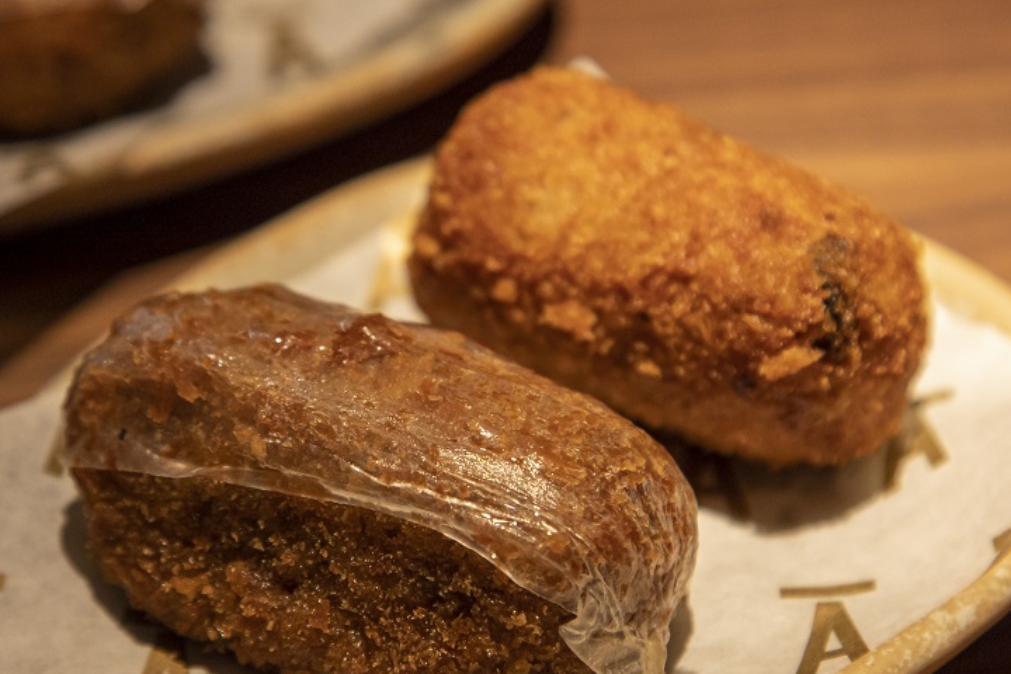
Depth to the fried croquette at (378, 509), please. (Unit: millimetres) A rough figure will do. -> Approximately 211 mm.
